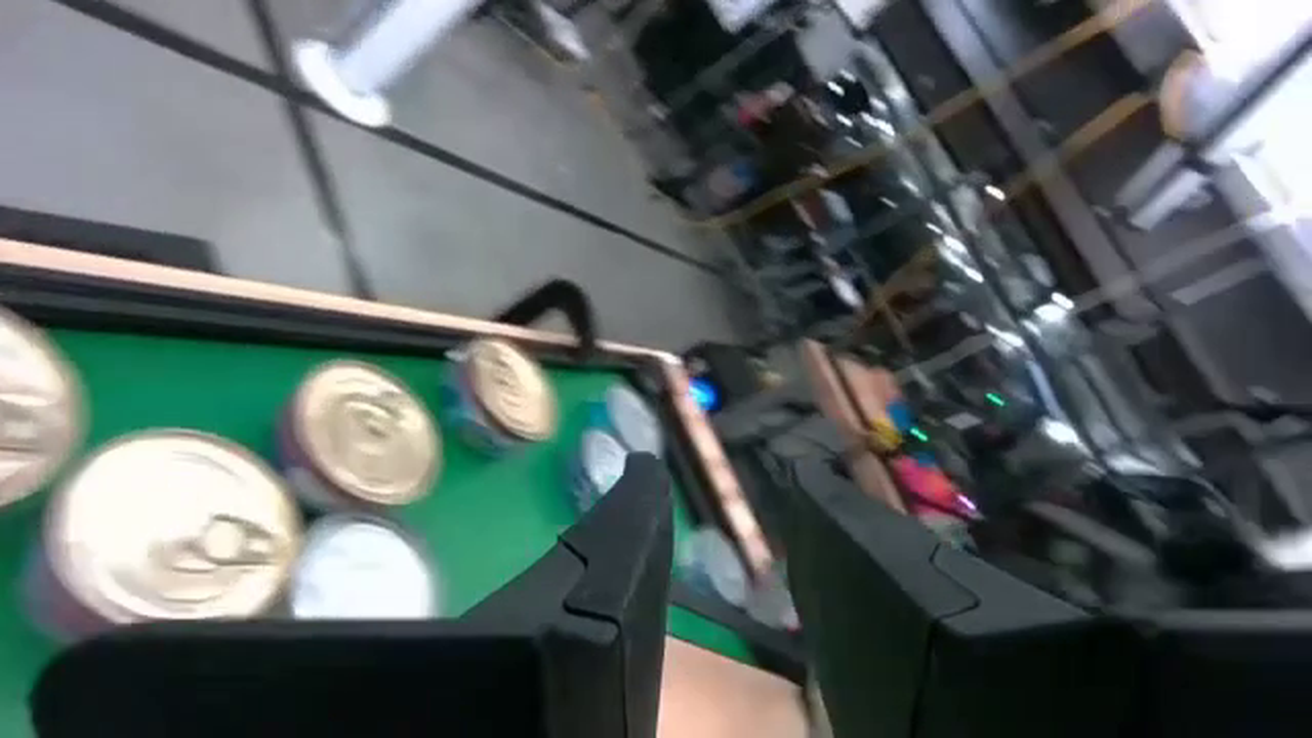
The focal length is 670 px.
Q1. 4 cm of clearance, enough for the canned seafood tin at (357, 429)? (Y/N)
A1. N.

